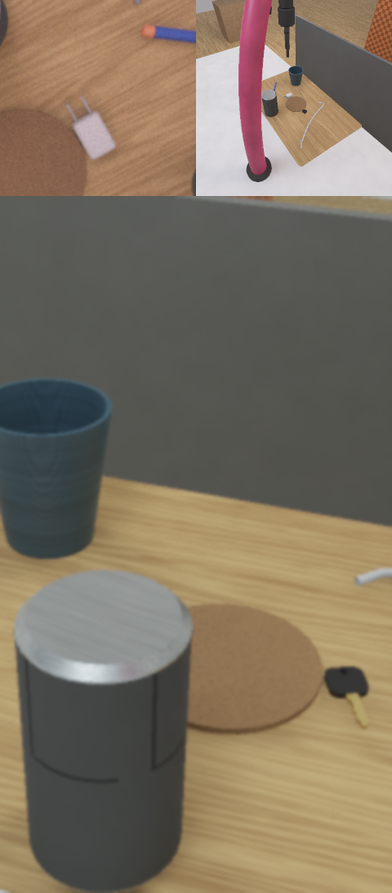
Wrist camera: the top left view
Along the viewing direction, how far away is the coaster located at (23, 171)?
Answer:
approx. 17.0 inches
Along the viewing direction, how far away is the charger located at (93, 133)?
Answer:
approx. 16.7 inches
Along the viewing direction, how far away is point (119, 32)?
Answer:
approx. 17.3 inches
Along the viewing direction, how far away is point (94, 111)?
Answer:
approx. 17.0 inches
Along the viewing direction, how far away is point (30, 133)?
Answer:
approx. 17.0 inches
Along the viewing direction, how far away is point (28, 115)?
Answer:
approx. 16.9 inches
